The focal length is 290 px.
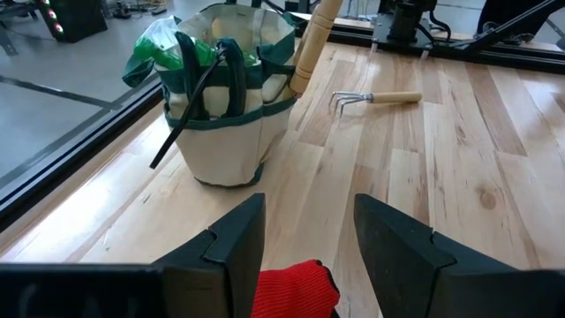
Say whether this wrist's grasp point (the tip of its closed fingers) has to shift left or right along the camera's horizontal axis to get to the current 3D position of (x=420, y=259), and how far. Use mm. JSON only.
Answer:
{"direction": "right", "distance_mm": 20}

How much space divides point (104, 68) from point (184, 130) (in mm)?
2651

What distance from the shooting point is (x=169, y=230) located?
0.29 metres

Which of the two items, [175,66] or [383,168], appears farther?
[383,168]

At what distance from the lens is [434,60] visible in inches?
23.74

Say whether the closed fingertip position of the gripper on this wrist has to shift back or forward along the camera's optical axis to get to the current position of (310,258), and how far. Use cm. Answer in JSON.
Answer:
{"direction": "forward", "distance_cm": 16.0}

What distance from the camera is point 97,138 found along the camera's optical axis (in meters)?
0.37

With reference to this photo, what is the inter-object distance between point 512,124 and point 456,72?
176 millimetres

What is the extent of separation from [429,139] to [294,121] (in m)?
0.20

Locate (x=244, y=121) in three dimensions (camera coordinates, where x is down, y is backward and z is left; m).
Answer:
(-0.035, -0.254, 0.036)

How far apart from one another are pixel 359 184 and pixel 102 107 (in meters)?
2.13

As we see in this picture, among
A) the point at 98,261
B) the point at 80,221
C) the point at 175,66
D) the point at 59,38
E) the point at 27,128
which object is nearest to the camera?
the point at 175,66

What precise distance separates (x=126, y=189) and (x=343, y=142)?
0.914 feet

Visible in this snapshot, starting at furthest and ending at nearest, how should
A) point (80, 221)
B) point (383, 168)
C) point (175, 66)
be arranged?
point (383, 168), point (80, 221), point (175, 66)

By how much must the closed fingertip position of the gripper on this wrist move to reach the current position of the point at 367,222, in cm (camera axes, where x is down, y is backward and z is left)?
(0.0, 1.9, -1.6)

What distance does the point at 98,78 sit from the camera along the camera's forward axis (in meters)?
2.24

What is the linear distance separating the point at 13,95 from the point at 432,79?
269.1 cm

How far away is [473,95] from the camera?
1.629 ft

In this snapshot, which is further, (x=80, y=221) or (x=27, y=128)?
(x=27, y=128)

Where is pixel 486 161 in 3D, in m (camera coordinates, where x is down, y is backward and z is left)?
(0.000, -0.373, -0.267)

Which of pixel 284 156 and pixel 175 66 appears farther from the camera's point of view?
pixel 284 156

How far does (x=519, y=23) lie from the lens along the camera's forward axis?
0.56m

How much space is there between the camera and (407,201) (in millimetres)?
321

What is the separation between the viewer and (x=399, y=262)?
7.3 cm

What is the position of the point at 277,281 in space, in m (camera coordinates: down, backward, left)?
(0.082, -0.195, 0.005)

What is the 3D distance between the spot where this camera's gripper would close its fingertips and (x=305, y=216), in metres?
0.20

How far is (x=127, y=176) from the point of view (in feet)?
1.12
